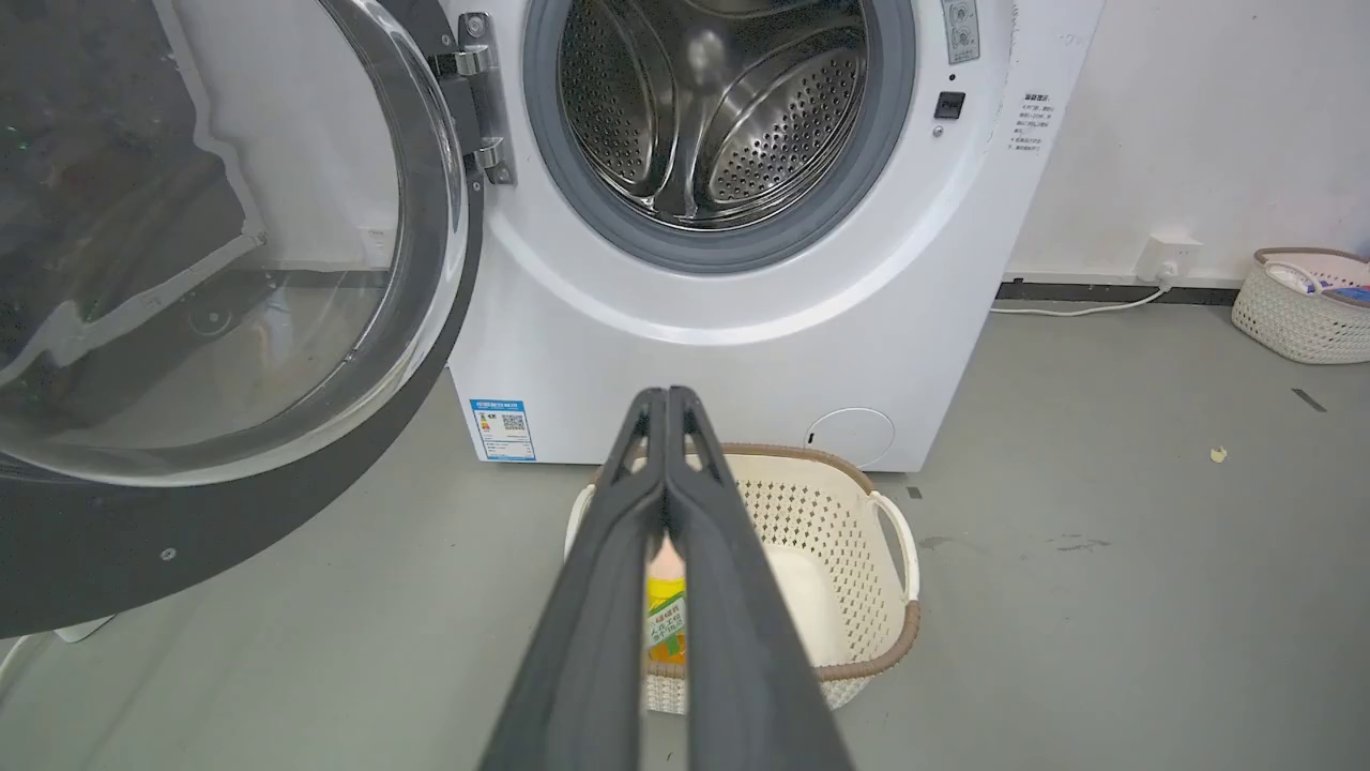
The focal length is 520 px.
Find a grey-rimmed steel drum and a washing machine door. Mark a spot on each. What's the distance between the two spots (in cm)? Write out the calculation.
Grey-rimmed steel drum: at (712, 107), depth ≈ 79.2 cm
Washing machine door: at (160, 545), depth ≈ 29.2 cm
Gap across the image ≈ 61.9 cm
Depth gap = 79.2 - 29.2 = 50.0 cm
Total distance = √(gap across the image² + depth gap²) = √(61.9² + 50.0²) = 79.6 cm
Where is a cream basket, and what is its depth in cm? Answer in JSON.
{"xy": [889, 514], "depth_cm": 48.5}
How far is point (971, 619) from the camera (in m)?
0.575
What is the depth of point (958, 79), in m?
0.439
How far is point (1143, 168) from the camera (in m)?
0.962
